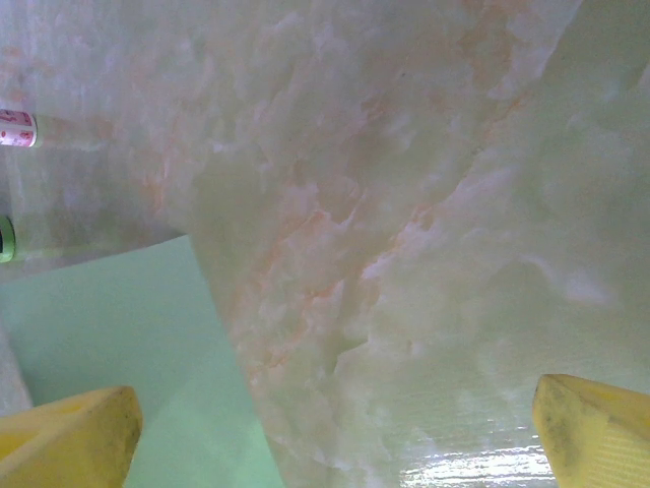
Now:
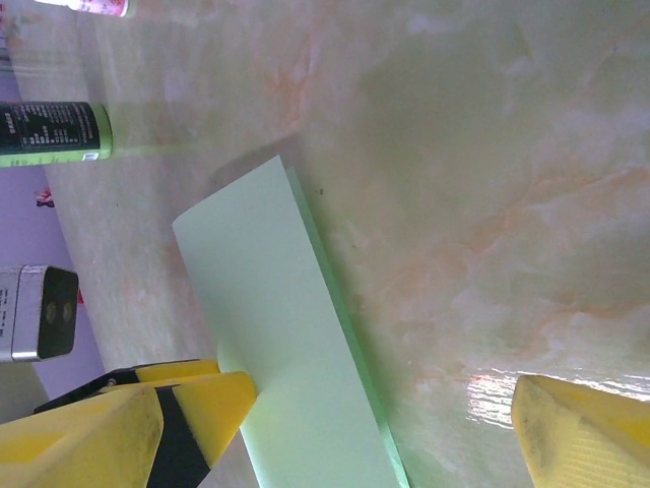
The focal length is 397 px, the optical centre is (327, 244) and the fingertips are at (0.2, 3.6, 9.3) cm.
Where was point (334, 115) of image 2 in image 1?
[181, 203]
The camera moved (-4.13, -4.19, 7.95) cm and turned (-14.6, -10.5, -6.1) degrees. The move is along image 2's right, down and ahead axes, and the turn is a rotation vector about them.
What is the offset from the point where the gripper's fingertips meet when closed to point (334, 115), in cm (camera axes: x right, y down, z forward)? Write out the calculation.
Same point in image 1: (181, 203)
Lens distortion: small
Without the rotation = (181, 203) rotated by (14.6, 10.5, 6.1) degrees = (263, 88)
Shift in x = 263 - 334 = -71 px
Pixels from centre = 263 - 327 = -64 px
Depth = (focal length * move right - pixels from centre * move ahead) / shift = (397 * (-4.13) - (-64) * 7.95) / (-71) = (-1639.61 - (-508.8)) / (-71) = -1130.81 / (-71) = 15.9 cm
Right of the camera = (x - centre x) * depth / focal length = (334 - 327) * 15.9 / 397 = 0.3 cm
Down from the camera = (y - centre y) * depth / focal length = (115 - 244) * 15.9 / 397 = -5.2 cm
From the fingertips = (right, down, depth) - fingertips = (0.3, -5.2, 15.9) - (0.2, 3.6, 9.3) = (0.1, -8.8, 6.6) cm
Would the fingertips close on that exact spot? no
